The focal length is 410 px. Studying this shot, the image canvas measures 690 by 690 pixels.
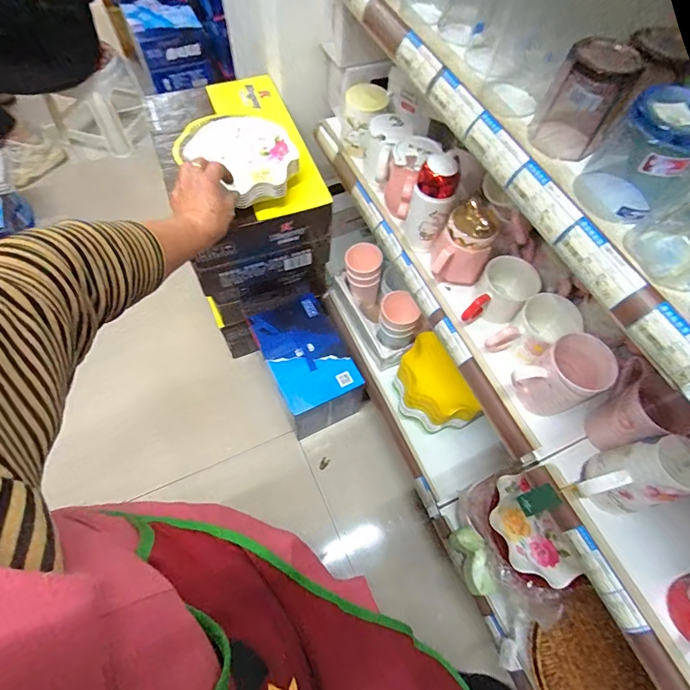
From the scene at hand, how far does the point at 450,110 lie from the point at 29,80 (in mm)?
1375

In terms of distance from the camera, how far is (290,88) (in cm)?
98.4

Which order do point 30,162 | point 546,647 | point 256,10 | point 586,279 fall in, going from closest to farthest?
point 586,279
point 546,647
point 256,10
point 30,162

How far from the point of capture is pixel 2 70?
44.60 inches

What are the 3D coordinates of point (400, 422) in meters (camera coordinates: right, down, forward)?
(0.122, 0.170, 0.899)

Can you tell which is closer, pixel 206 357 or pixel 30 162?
pixel 206 357

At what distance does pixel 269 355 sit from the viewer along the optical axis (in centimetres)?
92.0

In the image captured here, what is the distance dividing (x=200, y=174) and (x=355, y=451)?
28.41 inches

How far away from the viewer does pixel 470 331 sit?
0.661 m

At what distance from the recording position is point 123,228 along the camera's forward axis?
403mm

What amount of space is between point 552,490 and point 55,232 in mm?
628

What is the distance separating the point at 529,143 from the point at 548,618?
0.715 meters

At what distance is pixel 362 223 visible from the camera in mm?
1154

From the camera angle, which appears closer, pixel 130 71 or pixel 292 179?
pixel 292 179

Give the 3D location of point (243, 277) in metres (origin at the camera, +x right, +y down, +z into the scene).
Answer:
(-0.202, -0.135, 0.810)

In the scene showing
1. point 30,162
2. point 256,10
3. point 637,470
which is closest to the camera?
point 637,470

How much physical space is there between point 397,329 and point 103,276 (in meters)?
0.592

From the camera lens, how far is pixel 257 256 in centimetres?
77.2

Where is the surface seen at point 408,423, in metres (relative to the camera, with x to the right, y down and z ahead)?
(0.141, 0.172, 0.896)

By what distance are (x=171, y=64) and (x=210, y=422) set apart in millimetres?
1189

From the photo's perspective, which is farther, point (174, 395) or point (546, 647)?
point (174, 395)

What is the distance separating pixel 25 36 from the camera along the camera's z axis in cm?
106.1

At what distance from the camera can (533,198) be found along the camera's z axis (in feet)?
1.325
